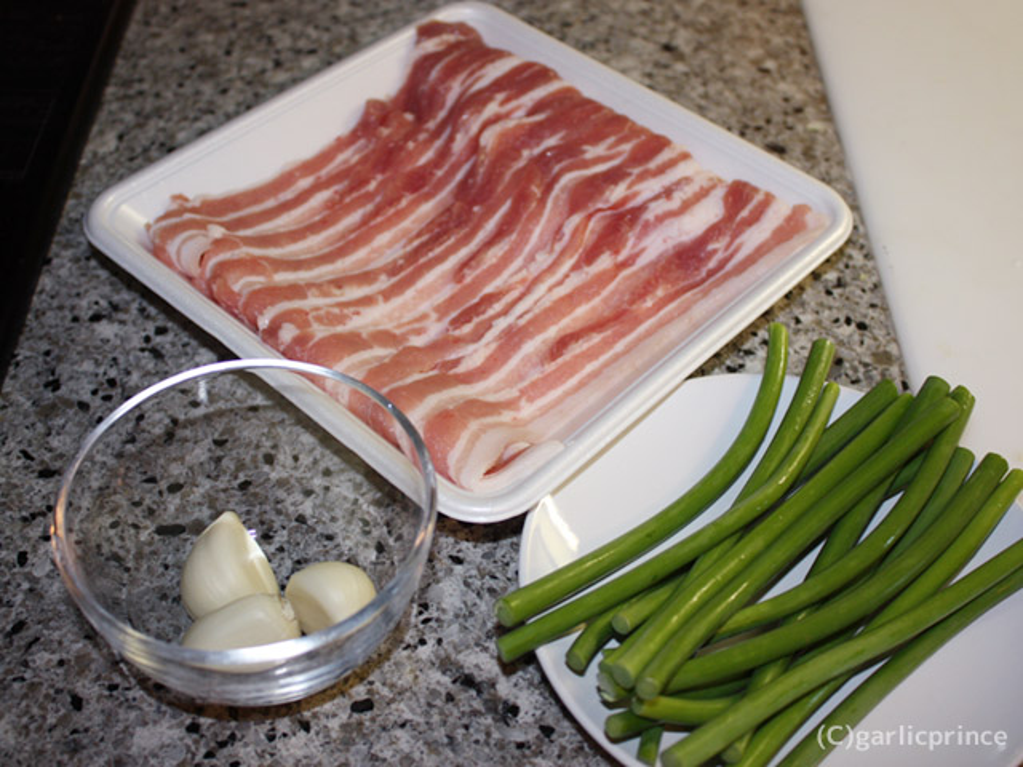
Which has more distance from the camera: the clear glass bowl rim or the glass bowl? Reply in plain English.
That would be the glass bowl.
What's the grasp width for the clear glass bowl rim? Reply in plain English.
My estimate is 102 millimeters.
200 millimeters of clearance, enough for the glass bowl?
Yes.
